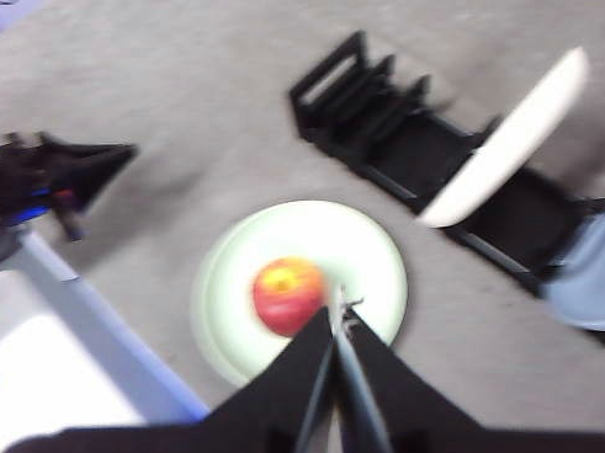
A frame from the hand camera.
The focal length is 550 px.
How far does the spot at 11,315 lie from the point of view of this shot (cm)?
Answer:
The depth is 60 cm.
I want to know how far the spot at 304,346 is from the camera. Answer in cm.
Answer:
Roughly 11 cm.
What's the camera's distance to the spot at 316,174 (cm)?
Answer:
Roughly 64 cm.
Estimate how far the spot at 256,121 lies from the spot at 304,346 in the physical scene. Answer in cm.
Answer:
That's roughly 60 cm.
When you look at this picture and think about how far things are from the camera, which would you say is nearer, the spot at 478,293 or the spot at 256,121?
Answer:
The spot at 478,293, I think.
How far away from the viewer does the spot at 312,94 sit (cm)?
Answer:
The spot at 312,94 sits about 68 cm away.
From the camera, how far is the spot at 127,424 (cm)?
Answer:
54 cm, roughly.
